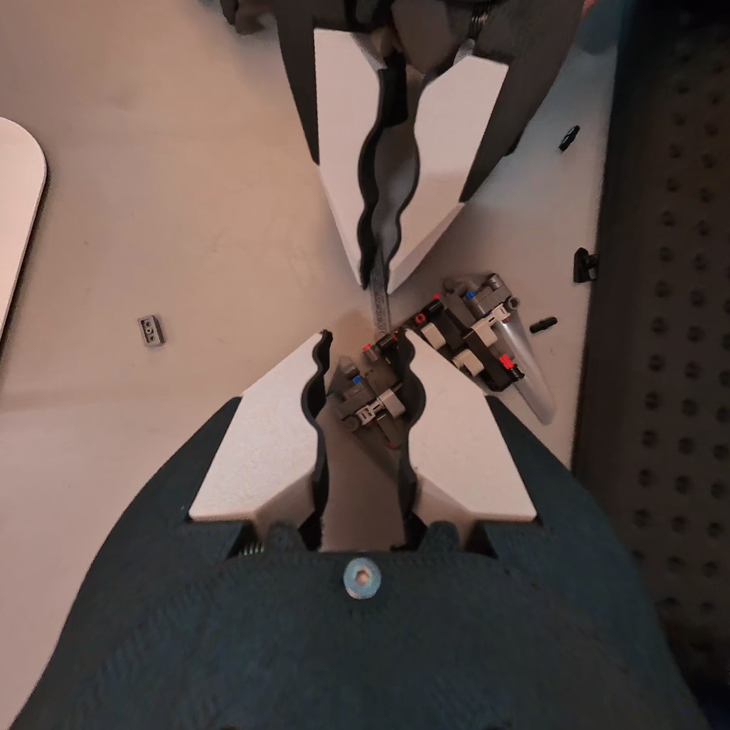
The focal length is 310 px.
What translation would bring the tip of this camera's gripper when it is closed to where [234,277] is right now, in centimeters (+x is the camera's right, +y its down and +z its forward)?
(-7.5, -3.5, 2.5)

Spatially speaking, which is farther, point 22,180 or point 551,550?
point 22,180

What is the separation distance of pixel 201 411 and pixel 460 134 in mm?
175

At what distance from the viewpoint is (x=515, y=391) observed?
0.621ft

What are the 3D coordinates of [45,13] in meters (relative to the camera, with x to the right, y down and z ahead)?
(-0.182, -0.200, 0.174)

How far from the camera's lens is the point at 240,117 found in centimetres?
18.2

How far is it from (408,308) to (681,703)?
0.543 ft

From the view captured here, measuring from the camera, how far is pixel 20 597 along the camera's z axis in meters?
0.15

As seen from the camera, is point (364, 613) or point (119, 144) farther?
point (119, 144)

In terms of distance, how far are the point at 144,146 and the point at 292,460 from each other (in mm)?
211

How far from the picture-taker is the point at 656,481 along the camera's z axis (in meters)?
0.17

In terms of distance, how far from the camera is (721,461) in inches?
6.87

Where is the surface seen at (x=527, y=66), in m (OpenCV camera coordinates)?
(0.048, -0.089, 0.091)

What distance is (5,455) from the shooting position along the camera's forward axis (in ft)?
0.52

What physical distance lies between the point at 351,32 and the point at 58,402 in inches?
8.41

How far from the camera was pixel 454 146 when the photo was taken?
0.364 feet

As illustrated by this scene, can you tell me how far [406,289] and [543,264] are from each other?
91 millimetres

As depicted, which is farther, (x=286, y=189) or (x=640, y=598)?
(x=286, y=189)

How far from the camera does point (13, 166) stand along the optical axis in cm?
16.5

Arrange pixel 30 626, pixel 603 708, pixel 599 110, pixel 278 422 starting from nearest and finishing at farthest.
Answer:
pixel 603 708
pixel 278 422
pixel 30 626
pixel 599 110

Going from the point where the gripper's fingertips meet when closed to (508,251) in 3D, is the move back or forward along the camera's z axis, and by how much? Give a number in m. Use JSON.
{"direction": "forward", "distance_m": 0.042}

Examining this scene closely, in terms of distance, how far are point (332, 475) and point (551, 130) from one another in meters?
0.26

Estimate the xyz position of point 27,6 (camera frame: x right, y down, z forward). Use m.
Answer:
(-0.191, -0.203, 0.174)

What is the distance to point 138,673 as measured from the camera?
0.04 meters

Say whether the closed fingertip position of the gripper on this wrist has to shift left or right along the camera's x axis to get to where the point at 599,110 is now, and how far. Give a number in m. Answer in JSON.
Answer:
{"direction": "right", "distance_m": 0.157}

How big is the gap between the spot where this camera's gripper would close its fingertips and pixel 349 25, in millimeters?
108

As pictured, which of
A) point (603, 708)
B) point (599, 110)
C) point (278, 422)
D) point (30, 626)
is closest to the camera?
point (603, 708)
